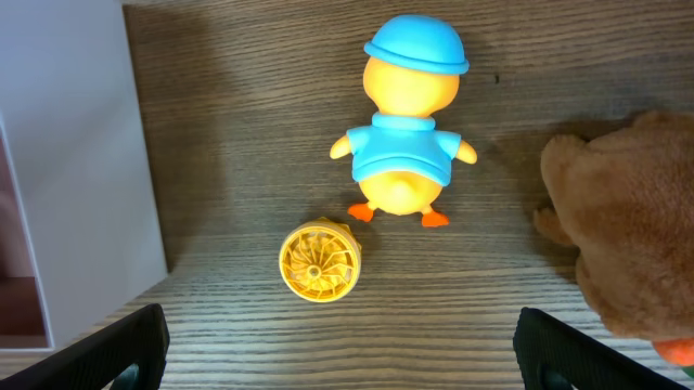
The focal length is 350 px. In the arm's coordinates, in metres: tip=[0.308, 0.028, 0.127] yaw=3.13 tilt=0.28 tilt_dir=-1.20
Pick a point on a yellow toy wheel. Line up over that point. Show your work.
Yellow toy wheel: pixel (321, 248)
Where the gripper would land: (366, 213)
Offset right in the image ≈ -0.027 m
Offset up in the image ≈ -0.020 m
Image right, in the arm's axes = (cos(yaw), sin(yaw)) = (cos(3.13), sin(3.13)) = (-1.000, 0.012)
Image up, in the arm's axes = (-sin(yaw), cos(yaw)) = (-0.012, -1.000)
Move = offset right × image right + offset up × image up = -0.027 × (-1.000, 0.012) + (-0.020) × (-0.012, -1.000) = (0.027, 0.020) m
Target = tip + move = (0.308, 0.028) + (0.027, 0.020) = (0.335, 0.048) m
Distance to move = √(0.027² + 0.020²) = 0.034 m
Lined up before the move (within 0.02 m)? 0.034 ≥ 0.02, so no
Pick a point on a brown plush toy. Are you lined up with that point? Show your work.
Brown plush toy: pixel (618, 178)
Where the gripper would land: (366, 213)
Offset right in the image ≈ 0.111 m
Offset up in the image ≈ 0.032 m
Image right, in the arm's axes = (cos(yaw), sin(yaw)) = (cos(3.13), sin(3.13)) = (-1.000, 0.012)
Image up, in the arm's axes = (-sin(yaw), cos(yaw)) = (-0.012, -1.000)
Move = offset right × image right + offset up × image up = 0.111 × (-1.000, 0.012) + 0.032 × (-0.012, -1.000) = (-0.111, -0.031) m
Target = tip + move = (0.308, 0.028) + (-0.111, -0.031) = (0.197, -0.003) m
Distance to move = √((-0.111)² + (-0.031)²) = 0.115 m
Lined up (within 0.02 m)? 0.115 ≥ 0.02, so no
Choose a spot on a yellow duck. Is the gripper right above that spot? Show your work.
Yellow duck: pixel (403, 152)
Where the gripper would land: (366, 213)
Offset right in the image ≈ 0.020 m
Offset up in the image ≈ 0.041 m
Image right, in the arm's axes = (cos(yaw), sin(yaw)) = (cos(3.13), sin(3.13)) = (-1.000, 0.012)
Image up, in the arm's axes = (-sin(yaw), cos(yaw)) = (-0.012, -1.000)
Move = offset right × image right + offset up × image up = 0.020 × (-1.000, 0.012) + 0.041 × (-0.012, -1.000) = (-0.020, -0.041) m
Target = tip + move = (0.308, 0.028) + (-0.020, -0.041) = (0.288, -0.013) m
Distance to move = √((-0.020)² + (-0.041)²) = 0.046 m
Lined up (within 0.02 m)? 0.046 ≥ 0.02, so no
